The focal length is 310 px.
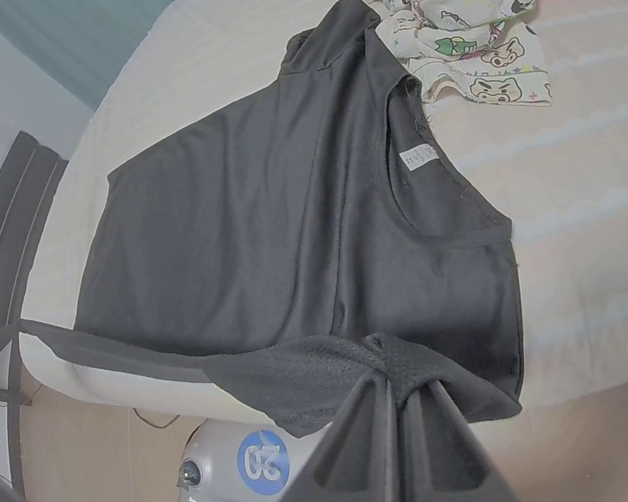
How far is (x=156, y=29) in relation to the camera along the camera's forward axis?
3.325 ft

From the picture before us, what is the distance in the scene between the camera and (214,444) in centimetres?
48.0

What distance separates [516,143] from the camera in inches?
8.53

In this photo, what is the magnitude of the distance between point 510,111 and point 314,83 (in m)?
0.242

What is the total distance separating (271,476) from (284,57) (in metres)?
0.594

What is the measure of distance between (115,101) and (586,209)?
1.120 metres

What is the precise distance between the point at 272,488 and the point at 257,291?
1.039 feet

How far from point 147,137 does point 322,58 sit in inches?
15.36

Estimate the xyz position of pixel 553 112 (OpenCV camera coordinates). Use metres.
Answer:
(0.209, -0.121, 0.204)

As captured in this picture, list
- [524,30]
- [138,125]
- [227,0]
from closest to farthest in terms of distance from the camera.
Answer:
[524,30], [138,125], [227,0]

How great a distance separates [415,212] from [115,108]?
3.072 ft

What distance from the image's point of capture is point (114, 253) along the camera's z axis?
17.89 inches

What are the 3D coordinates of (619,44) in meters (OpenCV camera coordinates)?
(0.312, -0.214, 0.178)

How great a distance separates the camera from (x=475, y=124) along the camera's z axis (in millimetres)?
241

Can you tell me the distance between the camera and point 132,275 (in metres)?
0.403

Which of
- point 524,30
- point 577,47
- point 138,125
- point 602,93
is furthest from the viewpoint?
point 138,125

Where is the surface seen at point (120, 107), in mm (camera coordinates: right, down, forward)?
(-556, -370, 764)

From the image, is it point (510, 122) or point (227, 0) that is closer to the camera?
point (510, 122)

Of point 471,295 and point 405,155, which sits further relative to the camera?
point 405,155

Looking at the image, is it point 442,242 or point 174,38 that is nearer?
point 442,242

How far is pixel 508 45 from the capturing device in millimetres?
241

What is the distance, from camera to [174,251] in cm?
37.1

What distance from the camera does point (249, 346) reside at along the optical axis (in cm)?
27.4
